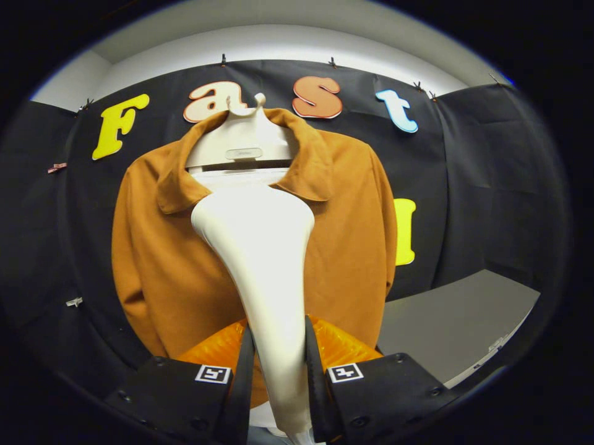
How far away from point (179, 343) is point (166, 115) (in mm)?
800

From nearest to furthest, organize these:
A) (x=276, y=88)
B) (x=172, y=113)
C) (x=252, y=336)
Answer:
(x=252, y=336), (x=172, y=113), (x=276, y=88)

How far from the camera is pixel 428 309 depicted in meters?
0.349

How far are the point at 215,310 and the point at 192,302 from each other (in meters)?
0.034

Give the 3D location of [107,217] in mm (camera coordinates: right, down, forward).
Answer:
(-672, -33, 489)

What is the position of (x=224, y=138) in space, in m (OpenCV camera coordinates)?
(-0.098, -0.137, 0.250)

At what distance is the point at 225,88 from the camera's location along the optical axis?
22.97 inches

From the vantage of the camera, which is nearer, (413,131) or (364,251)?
(364,251)

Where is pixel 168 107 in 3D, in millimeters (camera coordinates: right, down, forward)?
(-470, -517, 530)

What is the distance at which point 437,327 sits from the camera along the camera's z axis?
10.95 inches

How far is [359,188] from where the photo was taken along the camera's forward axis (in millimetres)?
274

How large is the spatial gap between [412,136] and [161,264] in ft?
3.499

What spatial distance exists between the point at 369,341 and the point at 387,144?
0.819 meters

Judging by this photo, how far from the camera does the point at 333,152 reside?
0.270 m

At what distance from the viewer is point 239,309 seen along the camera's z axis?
234 mm

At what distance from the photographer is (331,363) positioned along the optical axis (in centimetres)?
7.4

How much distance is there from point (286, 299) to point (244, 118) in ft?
0.920

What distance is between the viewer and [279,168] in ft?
0.827

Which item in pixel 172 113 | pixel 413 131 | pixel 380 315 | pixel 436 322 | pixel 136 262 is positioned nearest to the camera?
pixel 136 262

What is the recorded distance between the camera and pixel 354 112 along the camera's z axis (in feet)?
2.306

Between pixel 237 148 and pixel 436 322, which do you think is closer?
pixel 237 148

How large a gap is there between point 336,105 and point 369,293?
782 mm

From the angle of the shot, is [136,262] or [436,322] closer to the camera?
[136,262]
